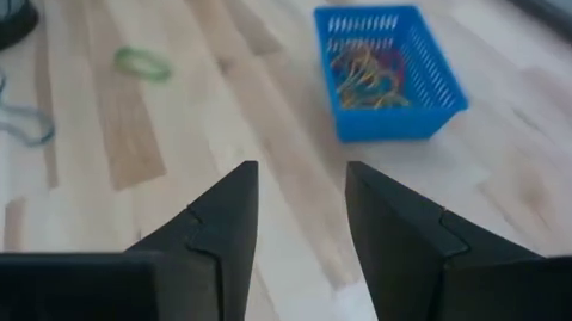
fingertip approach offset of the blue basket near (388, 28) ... 0.34 meters.
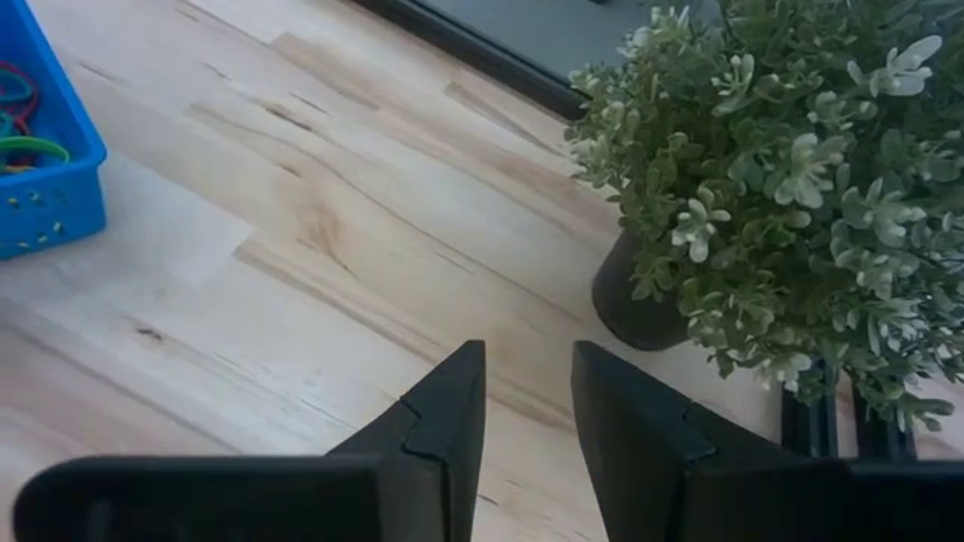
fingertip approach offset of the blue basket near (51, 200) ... 0.11 meters.
